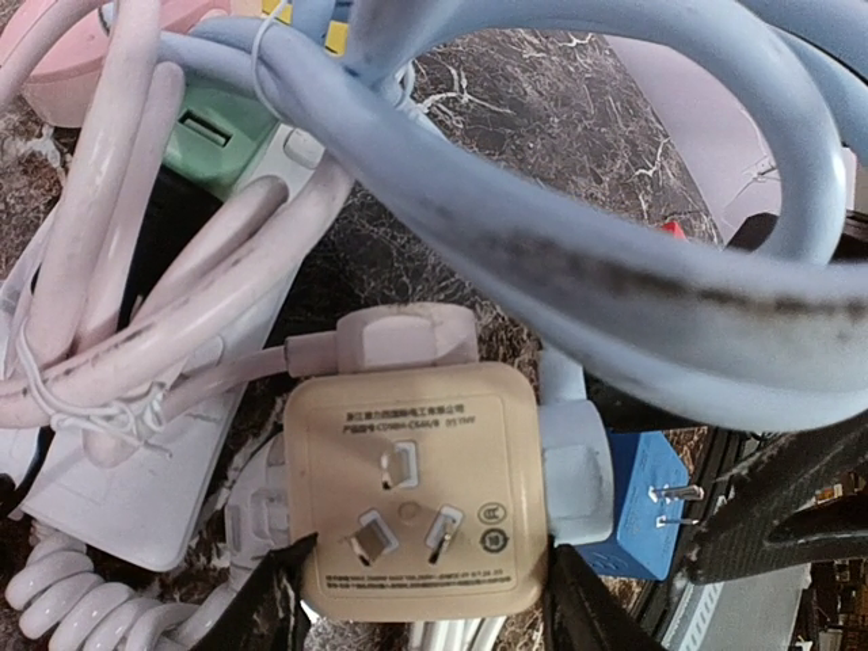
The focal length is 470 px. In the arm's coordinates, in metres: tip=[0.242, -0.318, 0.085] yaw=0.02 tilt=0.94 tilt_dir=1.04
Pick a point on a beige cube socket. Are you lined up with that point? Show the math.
Beige cube socket: pixel (417, 484)
Where the gripper would land if lowered vertically: (433, 574)
Error right in the image ≈ -0.008 m
Error up in the image ≈ 0.020 m
Image right, in the arm's axes = (cos(yaw), sin(yaw)) = (cos(0.02), sin(0.02)) = (1.000, 0.020)
Image up, in the arm's axes = (-sin(yaw), cos(yaw)) = (-0.020, 1.000)
Move = error right * image right + error up * image up = -0.008 * (1.000, 0.020) + 0.020 * (-0.020, 1.000) = (-0.008, 0.020) m
Goal = tip + move = (0.242, -0.318) + (-0.008, 0.020) = (0.234, -0.298) m
Length of the move = sqrt((-0.008)^2 + 0.020^2) = 0.022 m
Lined up (within 0.02 m)? 0.022 >= 0.02, so no
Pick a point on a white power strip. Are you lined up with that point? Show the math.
White power strip: pixel (133, 509)
Where the gripper would land if lowered vertically: (433, 574)
Error right in the image ≈ -0.062 m
Error up in the image ≈ 0.009 m
Image right, in the arm's axes = (cos(yaw), sin(yaw)) = (cos(0.02), sin(0.02)) = (1.000, 0.020)
Image up, in the arm's axes = (-sin(yaw), cos(yaw)) = (-0.020, 1.000)
Move = error right * image right + error up * image up = -0.062 * (1.000, 0.020) + 0.009 * (-0.020, 1.000) = (-0.062, 0.008) m
Goal = tip + move = (0.242, -0.318) + (-0.062, 0.008) = (0.180, -0.310) m
Length of the move = sqrt((-0.062)^2 + 0.008^2) = 0.063 m
Lined up (within 0.02 m)? 0.063 >= 0.02, so no
